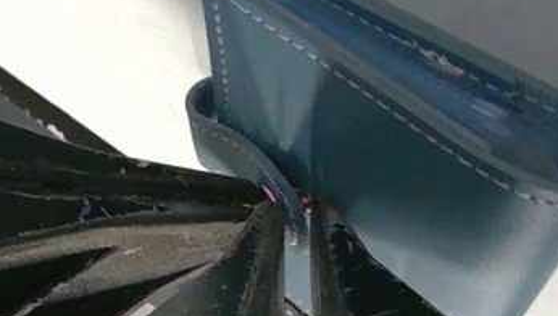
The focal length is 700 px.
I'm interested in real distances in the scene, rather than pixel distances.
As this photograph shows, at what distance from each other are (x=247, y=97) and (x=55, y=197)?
0.041 metres

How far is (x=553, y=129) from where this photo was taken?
0.104 m

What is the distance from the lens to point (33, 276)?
0.137 m

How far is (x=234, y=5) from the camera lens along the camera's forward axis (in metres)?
0.123

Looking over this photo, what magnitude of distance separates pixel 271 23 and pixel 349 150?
0.027m

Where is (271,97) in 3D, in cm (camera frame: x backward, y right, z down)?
(-13.3, -0.1, -1.2)

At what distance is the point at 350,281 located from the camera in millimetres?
97

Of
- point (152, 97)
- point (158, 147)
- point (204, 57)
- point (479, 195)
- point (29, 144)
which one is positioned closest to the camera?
point (479, 195)

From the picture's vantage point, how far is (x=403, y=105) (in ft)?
0.354

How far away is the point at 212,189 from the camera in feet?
0.484

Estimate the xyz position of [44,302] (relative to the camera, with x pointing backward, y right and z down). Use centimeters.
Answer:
(-14.2, -4.7, 2.9)

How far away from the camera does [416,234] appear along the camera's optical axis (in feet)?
0.412

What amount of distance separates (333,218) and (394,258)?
0.66 inches

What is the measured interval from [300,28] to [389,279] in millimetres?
45

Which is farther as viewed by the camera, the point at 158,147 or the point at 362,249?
the point at 158,147

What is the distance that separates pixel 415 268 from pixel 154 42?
0.091 meters

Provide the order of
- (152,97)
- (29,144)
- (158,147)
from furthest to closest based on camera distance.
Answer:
(158,147) → (152,97) → (29,144)

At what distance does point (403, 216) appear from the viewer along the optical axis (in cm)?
12.5

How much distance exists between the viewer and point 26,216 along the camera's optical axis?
0.123m

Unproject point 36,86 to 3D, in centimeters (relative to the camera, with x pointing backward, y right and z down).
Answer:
(-26.9, -9.3, -2.8)

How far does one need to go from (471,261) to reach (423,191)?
0.051ft

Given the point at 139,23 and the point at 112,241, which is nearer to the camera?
the point at 112,241
